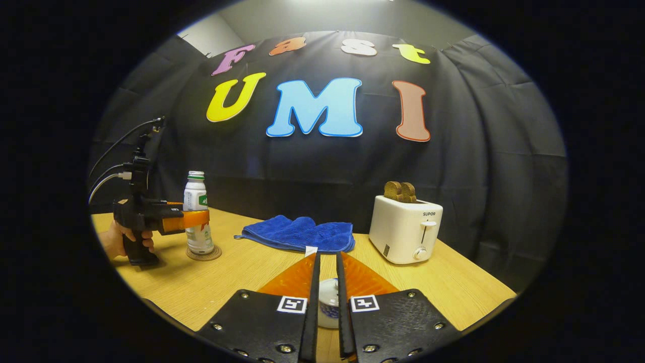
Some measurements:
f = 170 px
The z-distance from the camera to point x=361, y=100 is 20.6 in.
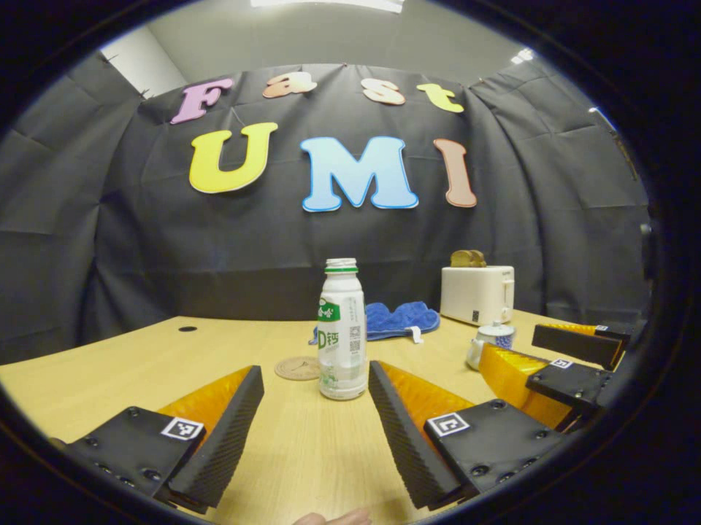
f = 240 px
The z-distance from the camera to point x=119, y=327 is 20.3 in.
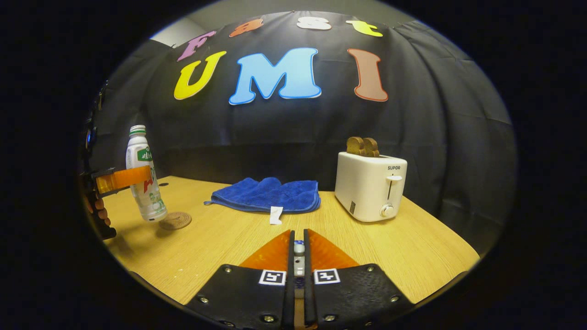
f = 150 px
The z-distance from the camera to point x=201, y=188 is 20.0 in.
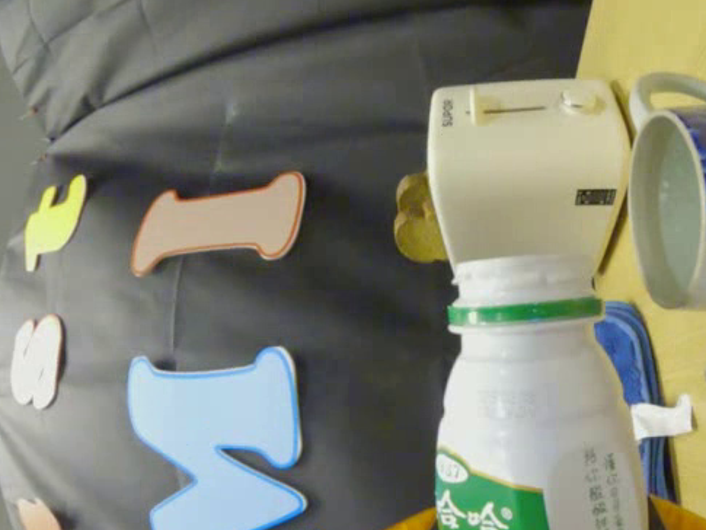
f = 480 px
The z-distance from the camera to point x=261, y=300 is 23.1 in.
